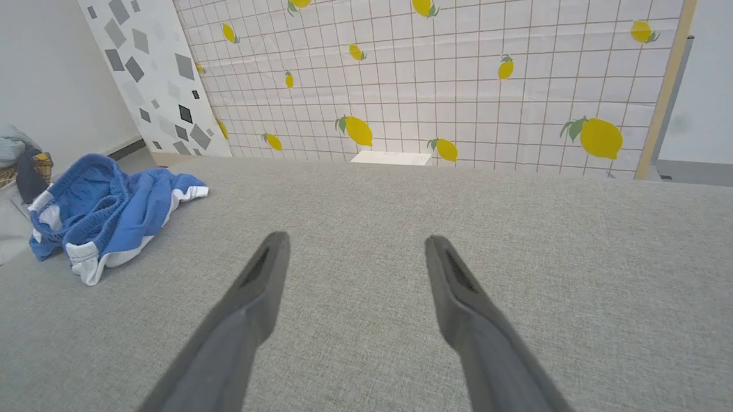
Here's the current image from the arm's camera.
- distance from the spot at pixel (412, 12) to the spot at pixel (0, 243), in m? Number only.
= 1.509
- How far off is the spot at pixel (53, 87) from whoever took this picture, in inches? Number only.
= 59.0
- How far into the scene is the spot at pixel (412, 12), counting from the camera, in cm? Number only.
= 78.2
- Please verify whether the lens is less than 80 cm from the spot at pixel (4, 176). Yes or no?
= No.
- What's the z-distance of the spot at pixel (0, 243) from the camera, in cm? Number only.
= 107.2
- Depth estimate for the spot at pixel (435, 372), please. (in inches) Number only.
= 7.5
